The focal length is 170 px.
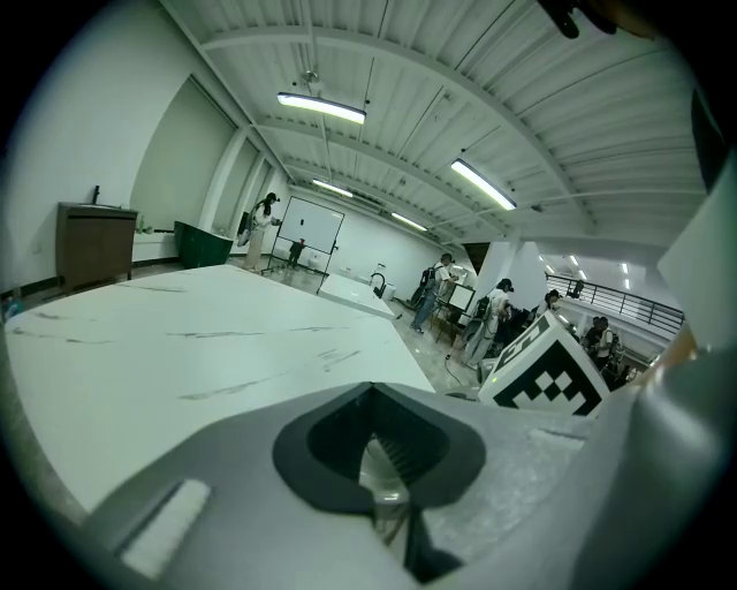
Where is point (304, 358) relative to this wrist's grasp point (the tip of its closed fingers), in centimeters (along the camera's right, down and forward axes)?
(-12.4, 5.9, 17.5)

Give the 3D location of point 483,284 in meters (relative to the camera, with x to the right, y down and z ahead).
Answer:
(2.645, -0.270, 3.656)

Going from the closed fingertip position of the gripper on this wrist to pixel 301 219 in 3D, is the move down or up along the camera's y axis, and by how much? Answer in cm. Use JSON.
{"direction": "up", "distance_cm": 160.6}

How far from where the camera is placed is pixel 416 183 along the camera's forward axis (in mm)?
3193

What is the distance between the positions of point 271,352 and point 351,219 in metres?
4.803

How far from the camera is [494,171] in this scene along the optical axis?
1862 millimetres

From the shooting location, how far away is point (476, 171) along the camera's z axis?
1.747 metres

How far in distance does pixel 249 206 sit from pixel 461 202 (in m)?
4.837

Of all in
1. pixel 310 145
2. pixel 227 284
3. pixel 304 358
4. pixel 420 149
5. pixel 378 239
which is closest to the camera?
pixel 304 358

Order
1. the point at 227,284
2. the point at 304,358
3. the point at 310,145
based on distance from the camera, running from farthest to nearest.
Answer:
the point at 310,145
the point at 227,284
the point at 304,358

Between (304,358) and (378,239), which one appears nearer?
(304,358)

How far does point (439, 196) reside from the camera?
3.298 metres

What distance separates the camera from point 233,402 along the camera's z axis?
147 millimetres

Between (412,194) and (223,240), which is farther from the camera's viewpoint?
(412,194)

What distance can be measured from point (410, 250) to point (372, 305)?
338.1 centimetres

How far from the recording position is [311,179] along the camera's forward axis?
428.3 cm

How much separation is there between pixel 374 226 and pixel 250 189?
126.21 inches

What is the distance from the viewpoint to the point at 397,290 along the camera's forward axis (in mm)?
4804

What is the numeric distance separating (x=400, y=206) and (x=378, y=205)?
0.601 m

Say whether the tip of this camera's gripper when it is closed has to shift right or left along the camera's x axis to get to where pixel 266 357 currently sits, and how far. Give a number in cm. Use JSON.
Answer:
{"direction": "left", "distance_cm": 17.4}

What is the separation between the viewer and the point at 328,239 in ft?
11.195

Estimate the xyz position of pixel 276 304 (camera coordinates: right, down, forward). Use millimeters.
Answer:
(-258, 26, 445)

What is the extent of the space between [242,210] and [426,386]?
4.588 metres

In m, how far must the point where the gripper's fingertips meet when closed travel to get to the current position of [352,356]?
0.263

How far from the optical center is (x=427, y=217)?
426.4 centimetres

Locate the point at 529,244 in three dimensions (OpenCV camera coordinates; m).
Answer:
(3.627, -1.160, 3.063)
